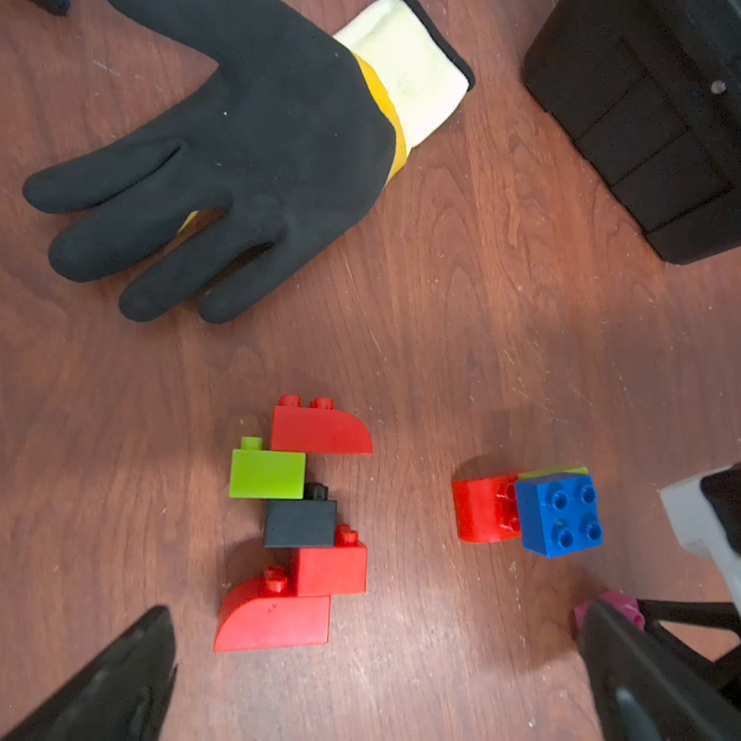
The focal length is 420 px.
> Which way does the blue brick at 559,514 slide in the picture if it's pulled away from the lime green brick at 267,475, left or right?
[A] right [B] left
A
> To centre the blue brick at 559,514 in the photo, should the blue brick at 559,514 be slid right or left, as seen from the camera?
[A] right [B] left
B
